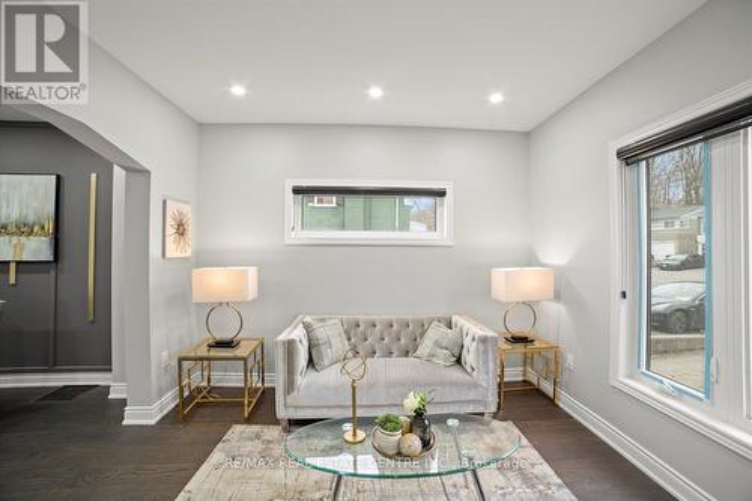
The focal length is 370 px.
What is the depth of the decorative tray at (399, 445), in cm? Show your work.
Edges: (370, 440), (433, 448)
Actual size ≈ 32.5 cm
Size in pixels = √((433 - 370)² + (448 - 440)²) = 64 px
Distance = focal length · actual size / size in pixels = 370 · 32.5 / 64 = 187.9 cm
